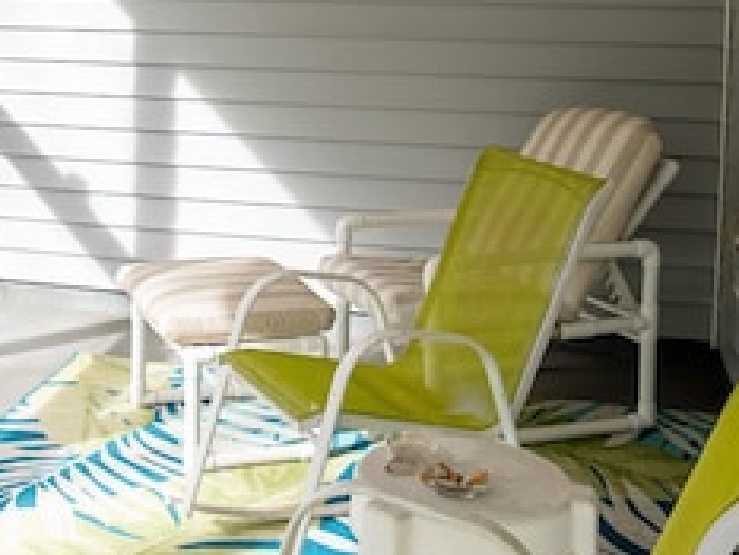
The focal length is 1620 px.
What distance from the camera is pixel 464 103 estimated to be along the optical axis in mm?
6082

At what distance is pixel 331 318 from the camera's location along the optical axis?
15.3 ft

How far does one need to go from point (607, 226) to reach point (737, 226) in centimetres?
64

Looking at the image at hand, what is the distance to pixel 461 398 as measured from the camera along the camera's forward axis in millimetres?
3975

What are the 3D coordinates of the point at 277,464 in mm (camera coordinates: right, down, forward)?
(-262, 531, 4616)

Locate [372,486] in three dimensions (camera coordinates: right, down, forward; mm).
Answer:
(3, 369, 2896)

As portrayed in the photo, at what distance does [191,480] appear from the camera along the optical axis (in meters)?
4.23

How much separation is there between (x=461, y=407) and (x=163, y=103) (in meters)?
2.77

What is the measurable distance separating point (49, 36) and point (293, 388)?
9.85ft

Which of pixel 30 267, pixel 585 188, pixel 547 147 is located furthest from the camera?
pixel 30 267

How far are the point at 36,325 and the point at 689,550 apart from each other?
182 inches

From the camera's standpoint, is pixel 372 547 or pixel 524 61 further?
pixel 524 61

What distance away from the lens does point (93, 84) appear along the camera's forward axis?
637 centimetres

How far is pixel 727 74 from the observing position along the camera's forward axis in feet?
19.3

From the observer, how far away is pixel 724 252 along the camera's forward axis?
5.90 metres

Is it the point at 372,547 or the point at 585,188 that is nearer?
the point at 372,547

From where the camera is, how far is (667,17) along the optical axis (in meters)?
5.90

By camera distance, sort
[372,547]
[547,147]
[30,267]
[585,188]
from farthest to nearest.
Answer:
[30,267]
[547,147]
[585,188]
[372,547]

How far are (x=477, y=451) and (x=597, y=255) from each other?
186cm

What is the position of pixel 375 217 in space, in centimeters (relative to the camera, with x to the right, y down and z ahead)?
(2, -20, 546)

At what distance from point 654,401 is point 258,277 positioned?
4.50 feet

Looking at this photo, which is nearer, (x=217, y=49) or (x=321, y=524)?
(x=321, y=524)

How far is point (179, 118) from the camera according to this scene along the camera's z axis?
632 cm
